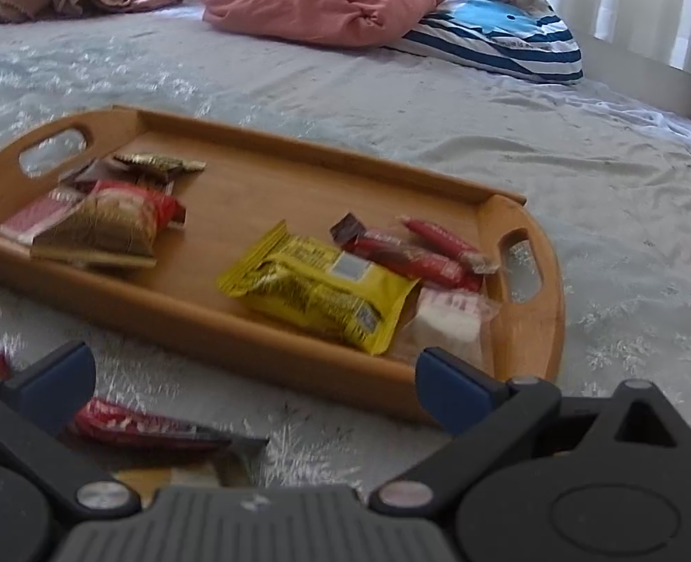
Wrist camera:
* **range the red pack at <153, 423> to the spot at <515, 253>:** 26.9cm
* **the spot at <19, 54> depth from viewpoint:** 62.4cm
* **the spot at <237, 10> ↔ the spot at <347, 52> distance:** 26.2cm
* **camera-to-red pack at <153, 423> distance:** 17.7cm
* **the spot at <347, 52> distance from viewpoint:** 102.4cm
* **the spot at <237, 10> vs the spot at <326, 346> nearer:** The spot at <326, 346>
* **the spot at <19, 54> → the spot at <389, 152> length:** 59.3cm
